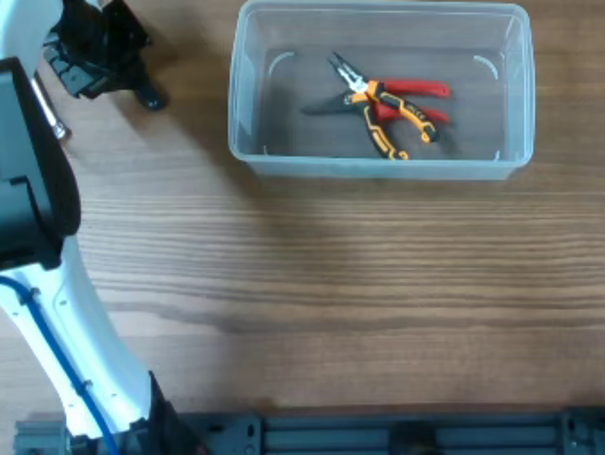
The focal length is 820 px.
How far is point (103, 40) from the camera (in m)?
0.82
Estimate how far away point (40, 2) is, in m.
0.65
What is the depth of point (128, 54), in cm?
85.2
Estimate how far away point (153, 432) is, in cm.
67.4
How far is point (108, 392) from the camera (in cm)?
64.2
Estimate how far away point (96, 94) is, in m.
0.87
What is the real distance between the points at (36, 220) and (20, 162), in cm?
3.9
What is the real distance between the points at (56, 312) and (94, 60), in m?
0.32
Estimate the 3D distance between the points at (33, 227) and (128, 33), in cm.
37.0
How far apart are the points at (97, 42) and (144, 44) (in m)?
0.05
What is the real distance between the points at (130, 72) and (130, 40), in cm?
3.7
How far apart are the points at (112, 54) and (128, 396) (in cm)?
35.6
